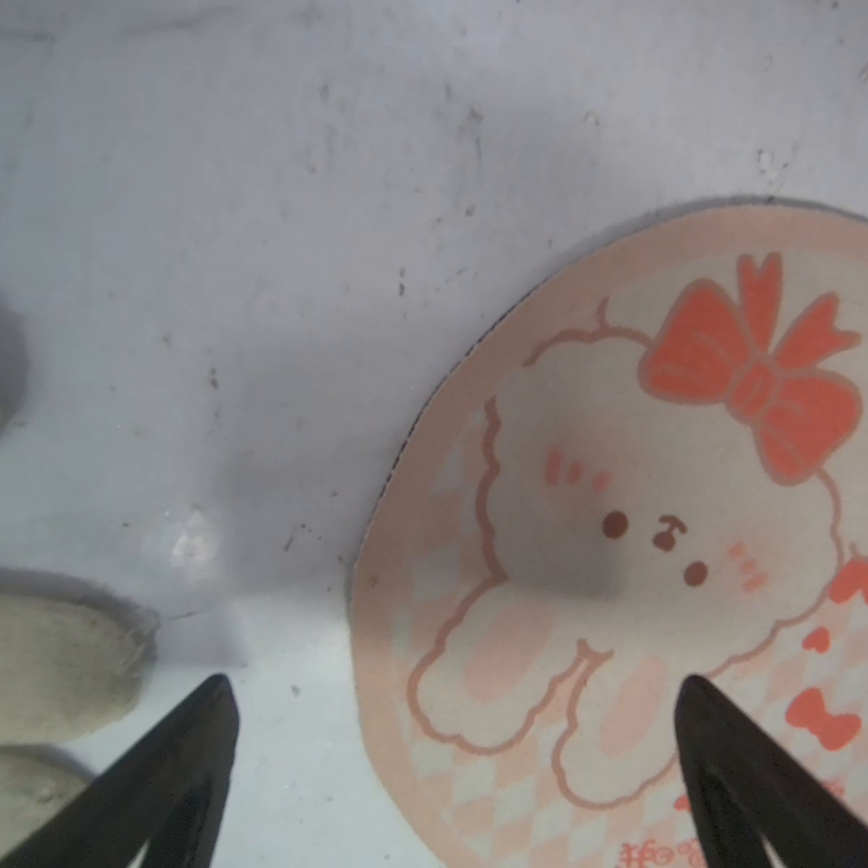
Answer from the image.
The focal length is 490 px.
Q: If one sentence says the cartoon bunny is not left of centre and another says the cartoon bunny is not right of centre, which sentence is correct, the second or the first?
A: the first
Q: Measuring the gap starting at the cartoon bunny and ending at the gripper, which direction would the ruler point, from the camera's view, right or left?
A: left
